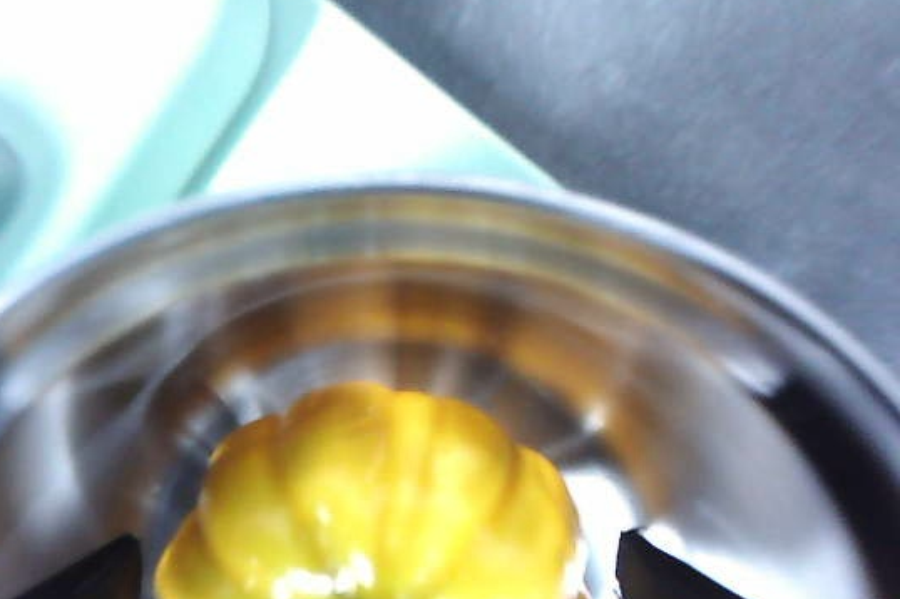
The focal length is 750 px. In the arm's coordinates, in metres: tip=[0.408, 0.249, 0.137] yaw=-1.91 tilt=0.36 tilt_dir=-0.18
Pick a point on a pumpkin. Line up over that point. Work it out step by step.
Pumpkin: pixel (375, 589)
Going straight down, the gripper lands at: (384, 558)
Gap right in the picture ≈ -0.002 m
Gap up in the picture ≈ -0.002 m
Picture right, in the arm's axes = (cos(yaw), sin(yaw)) = (cos(-1.91), sin(-1.91)) = (-0.333, -0.943)
Picture up, in the arm's axes = (-sin(yaw), cos(yaw)) = (0.943, -0.333)
Move = gap right × picture right + gap up × picture up = -0.002 × (-0.333, -0.943) + (-0.002) × (0.943, -0.333) = (-0.001, 0.003) m
Goal = tip + move = (0.408, 0.249) + (-0.001, 0.003) = (0.407, 0.252) m
Distance to move = √((-0.001)² + 0.003²) = 0.003 m
Lined up already (within 0.02 m)? 0.003 < 0.02, so yes
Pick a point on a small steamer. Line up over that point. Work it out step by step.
Small steamer: pixel (382, 245)
Going straight down, the gripper lands at: (384, 558)
Gap right in the picture ≈ 0.001 m
Gap up in the picture ≈ 0.046 m
Picture right, in the arm's axes = (cos(yaw), sin(yaw)) = (cos(-1.91), sin(-1.91)) = (-0.333, -0.943)
Picture up, in the arm's axes = (-sin(yaw), cos(yaw)) = (0.943, -0.333)
Move = gap right × picture right + gap up × picture up = 0.001 × (-0.333, -0.943) + 0.046 × (0.943, -0.333) = (0.043, -0.016) m
Goal = tip + move = (0.408, 0.249) + (0.043, -0.016) = (0.451, 0.233) m
Distance to move = √(0.043² + (-0.016)²) = 0.046 m
Lined up already (within 0.02 m)? 0.046 ≥ 0.02, so no
